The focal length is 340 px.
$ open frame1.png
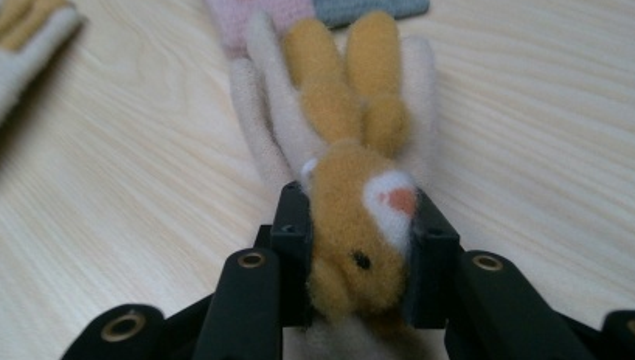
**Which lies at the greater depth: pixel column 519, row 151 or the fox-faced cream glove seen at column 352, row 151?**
pixel column 519, row 151

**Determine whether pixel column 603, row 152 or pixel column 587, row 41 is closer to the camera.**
pixel column 603, row 152

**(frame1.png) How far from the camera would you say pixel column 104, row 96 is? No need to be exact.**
7 inches

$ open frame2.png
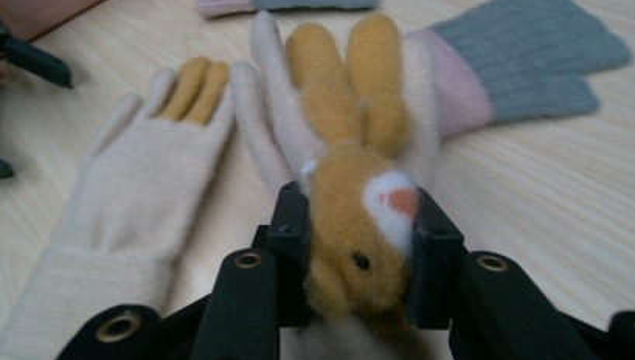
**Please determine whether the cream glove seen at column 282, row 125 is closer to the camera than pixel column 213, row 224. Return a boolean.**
true

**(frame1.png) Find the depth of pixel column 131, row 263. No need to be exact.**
6 inches

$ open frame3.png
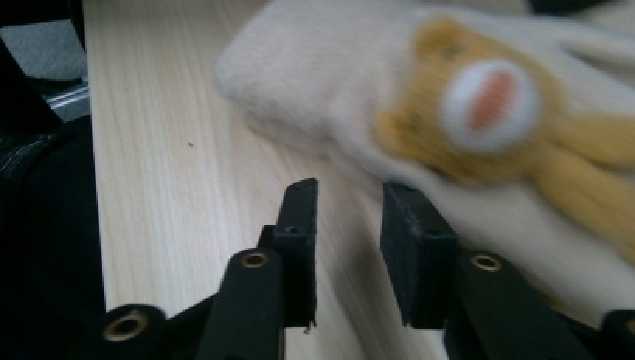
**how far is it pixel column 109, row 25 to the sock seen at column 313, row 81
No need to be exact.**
6 inches

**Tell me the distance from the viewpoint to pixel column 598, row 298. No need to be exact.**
3 inches

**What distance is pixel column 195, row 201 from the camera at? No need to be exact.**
6 inches

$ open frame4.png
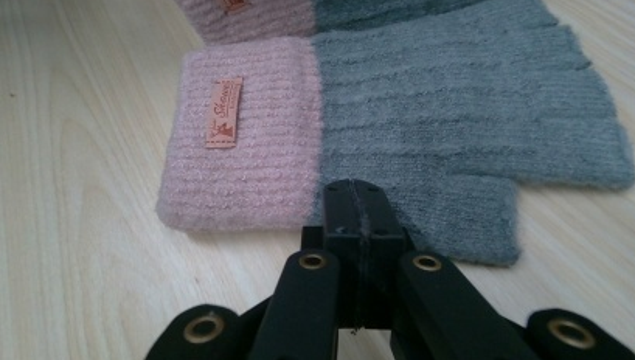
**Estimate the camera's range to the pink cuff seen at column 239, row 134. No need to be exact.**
5 inches

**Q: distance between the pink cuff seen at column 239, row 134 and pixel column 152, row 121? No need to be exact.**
2 inches

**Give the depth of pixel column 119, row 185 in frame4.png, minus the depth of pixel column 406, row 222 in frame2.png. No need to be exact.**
2 inches

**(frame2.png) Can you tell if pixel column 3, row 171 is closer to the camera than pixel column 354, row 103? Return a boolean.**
false

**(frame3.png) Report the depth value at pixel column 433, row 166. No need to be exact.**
3 inches

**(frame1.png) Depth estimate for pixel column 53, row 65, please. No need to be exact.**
8 inches

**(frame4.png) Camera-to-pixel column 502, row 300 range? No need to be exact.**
4 inches

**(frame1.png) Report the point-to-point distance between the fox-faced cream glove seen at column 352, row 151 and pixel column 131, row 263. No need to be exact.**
4 inches

